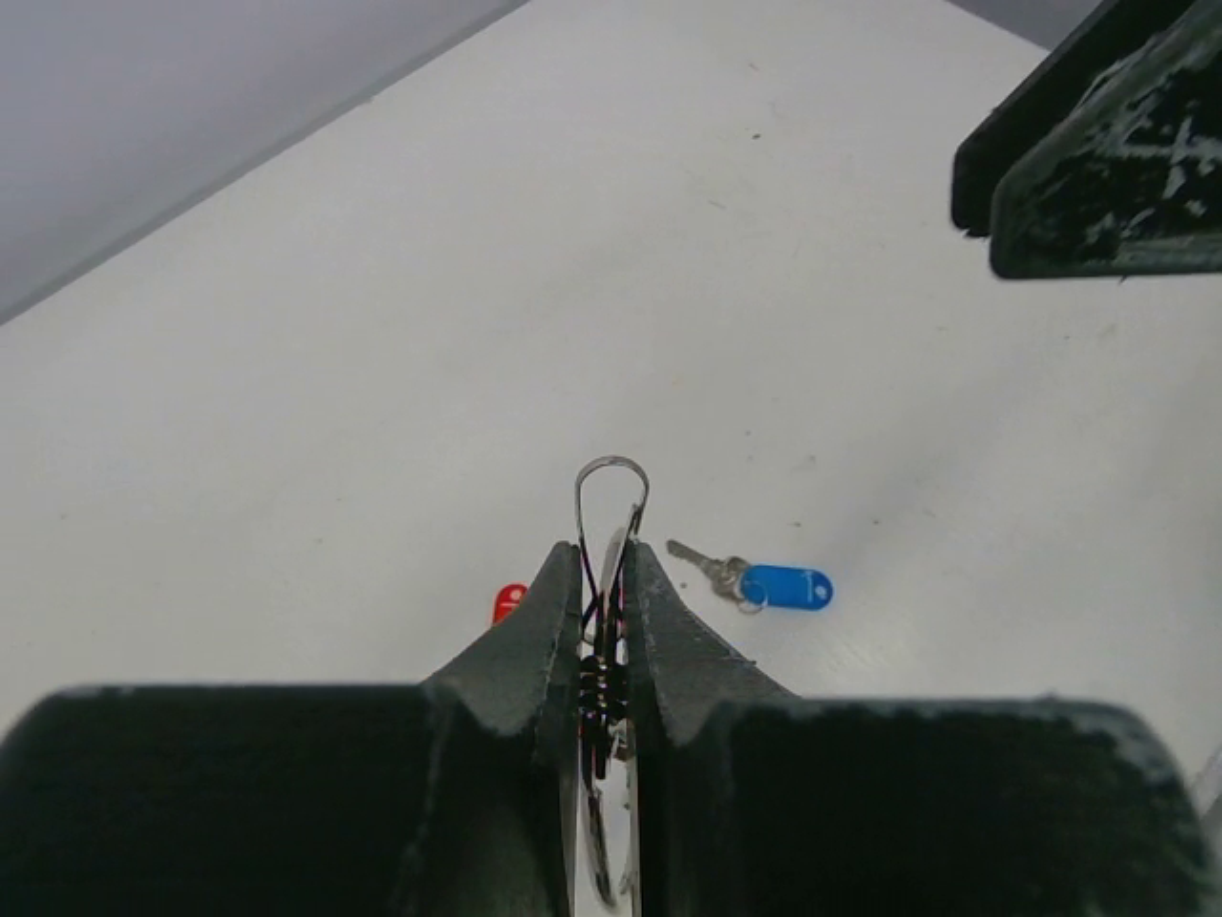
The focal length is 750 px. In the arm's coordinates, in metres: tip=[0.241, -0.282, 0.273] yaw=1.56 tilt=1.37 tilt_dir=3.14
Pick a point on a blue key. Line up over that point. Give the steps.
Blue key: pixel (783, 587)
Where the gripper would land: (646, 744)
Offset right in the image ≈ 0.074 m
Offset up in the image ≈ 0.078 m
Image right, in the arm's axes = (cos(yaw), sin(yaw)) = (cos(1.56), sin(1.56)) = (0.011, 1.000)
Image up, in the arm's axes = (-sin(yaw), cos(yaw)) = (-1.000, 0.011)
Move = offset right · image right + offset up · image up = 0.074 · (0.011, 1.000) + 0.078 · (-1.000, 0.011) = (-0.077, 0.075) m
New position = tip + move = (0.241, -0.282) + (-0.077, 0.075) = (0.164, -0.207) m
Distance to move = √((-0.077)² + 0.075²) = 0.107 m
Lined up to begin with (within 0.02 m)? 0.107 ≥ 0.02, so no
